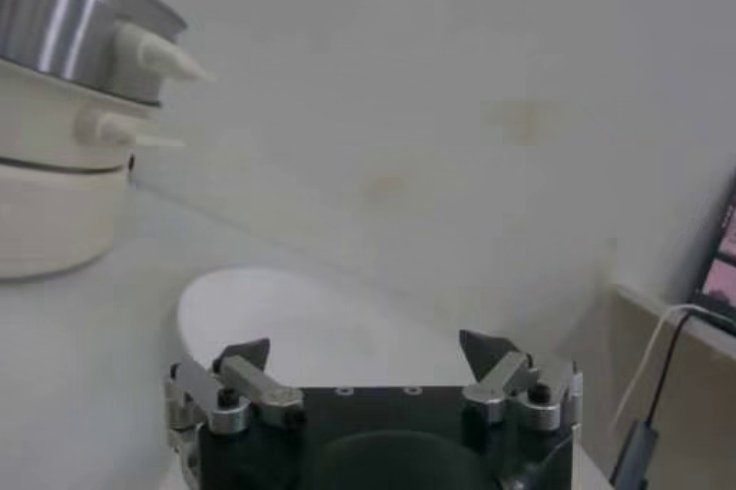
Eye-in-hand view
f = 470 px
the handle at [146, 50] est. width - 2.5 cm
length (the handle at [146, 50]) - 7.3 cm
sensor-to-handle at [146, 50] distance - 31.4 cm
